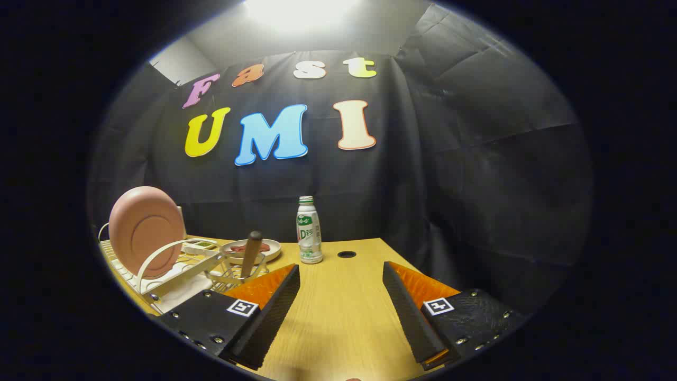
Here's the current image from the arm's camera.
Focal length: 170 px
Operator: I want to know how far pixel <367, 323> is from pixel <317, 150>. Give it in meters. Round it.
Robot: ~0.68 m
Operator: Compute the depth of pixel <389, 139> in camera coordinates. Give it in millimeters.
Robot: Roughly 717 mm.
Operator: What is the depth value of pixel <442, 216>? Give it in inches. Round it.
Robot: It's roughly 24 in from the lens.
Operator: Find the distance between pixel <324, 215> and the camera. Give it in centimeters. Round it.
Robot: 66 cm or so.
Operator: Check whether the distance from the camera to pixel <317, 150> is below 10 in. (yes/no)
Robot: no
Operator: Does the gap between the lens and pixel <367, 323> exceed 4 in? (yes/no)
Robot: yes
